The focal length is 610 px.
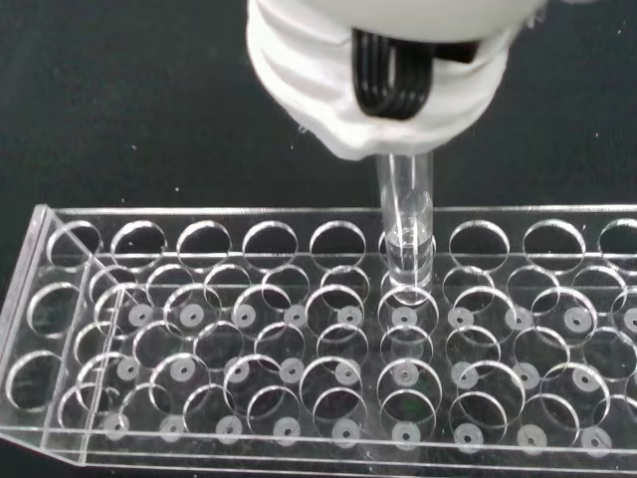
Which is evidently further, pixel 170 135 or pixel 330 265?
pixel 170 135

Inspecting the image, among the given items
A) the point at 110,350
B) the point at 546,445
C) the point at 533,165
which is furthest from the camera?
the point at 533,165

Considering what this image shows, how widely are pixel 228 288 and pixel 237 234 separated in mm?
57

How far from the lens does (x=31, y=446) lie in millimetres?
218

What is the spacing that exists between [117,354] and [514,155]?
0.690ft

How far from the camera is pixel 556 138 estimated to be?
0.309 meters

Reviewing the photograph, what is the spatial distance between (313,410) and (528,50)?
0.229 meters

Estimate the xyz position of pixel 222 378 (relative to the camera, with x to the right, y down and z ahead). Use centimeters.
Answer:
(-4.2, 5.9, 26.1)

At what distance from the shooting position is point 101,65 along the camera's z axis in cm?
36.3

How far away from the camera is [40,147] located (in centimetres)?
33.6

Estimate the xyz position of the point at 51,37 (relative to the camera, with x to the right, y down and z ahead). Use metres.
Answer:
(-0.166, -0.125, 0.378)

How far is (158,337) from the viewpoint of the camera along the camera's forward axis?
10.68 inches

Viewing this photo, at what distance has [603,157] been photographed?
0.301 m

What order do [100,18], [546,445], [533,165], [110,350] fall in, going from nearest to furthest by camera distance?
[546,445], [110,350], [533,165], [100,18]

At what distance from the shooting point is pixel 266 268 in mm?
280

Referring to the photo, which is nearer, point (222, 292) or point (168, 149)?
point (222, 292)

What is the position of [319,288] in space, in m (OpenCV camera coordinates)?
(-0.001, 0.022, 0.275)

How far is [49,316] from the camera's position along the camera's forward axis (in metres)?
0.222

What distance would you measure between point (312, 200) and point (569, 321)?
13.0cm

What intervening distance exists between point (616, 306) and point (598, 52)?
15.2 cm

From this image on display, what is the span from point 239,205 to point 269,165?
28mm

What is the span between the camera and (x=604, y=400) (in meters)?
0.243
